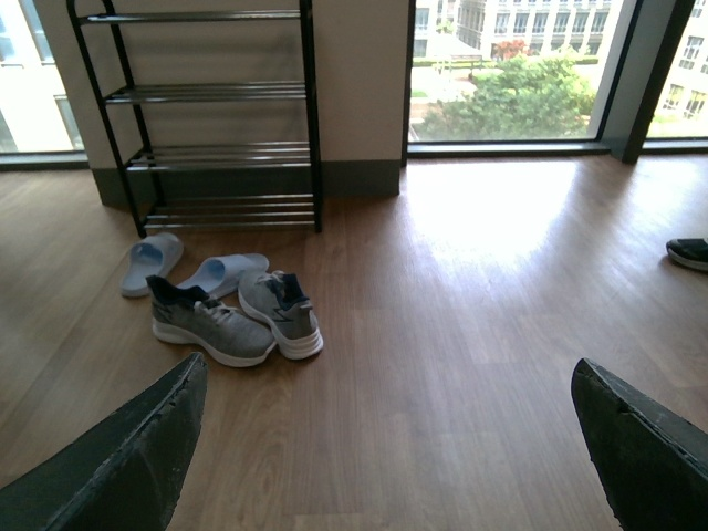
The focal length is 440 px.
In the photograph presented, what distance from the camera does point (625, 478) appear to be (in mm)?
81

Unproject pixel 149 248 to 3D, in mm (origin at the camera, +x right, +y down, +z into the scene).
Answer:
(-505, -56, 1083)

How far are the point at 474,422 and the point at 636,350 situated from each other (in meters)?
0.387

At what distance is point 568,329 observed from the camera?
2.954ft

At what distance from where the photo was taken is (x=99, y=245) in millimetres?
1195

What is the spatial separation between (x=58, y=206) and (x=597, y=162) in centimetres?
196.7

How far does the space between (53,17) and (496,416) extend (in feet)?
4.744

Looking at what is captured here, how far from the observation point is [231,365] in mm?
810

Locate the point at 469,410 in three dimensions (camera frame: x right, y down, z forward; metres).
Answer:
(0.191, 0.232, 0.728)

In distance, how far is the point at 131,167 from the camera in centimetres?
129.3

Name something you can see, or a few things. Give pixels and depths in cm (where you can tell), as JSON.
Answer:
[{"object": "rack", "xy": [209, 156]}, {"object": "sneakers", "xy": [209, 325], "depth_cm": 80.3}, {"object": "dark baseboard", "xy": [354, 177]}, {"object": "dark shoe", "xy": [688, 253], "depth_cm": 109.4}]

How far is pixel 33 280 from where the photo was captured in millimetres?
1051

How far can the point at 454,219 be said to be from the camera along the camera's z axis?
4.335 ft

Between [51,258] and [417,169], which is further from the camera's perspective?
[417,169]

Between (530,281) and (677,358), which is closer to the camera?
(677,358)

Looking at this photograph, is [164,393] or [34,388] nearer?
[164,393]

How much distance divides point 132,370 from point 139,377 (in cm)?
2.9

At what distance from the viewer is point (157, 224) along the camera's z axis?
4.302ft
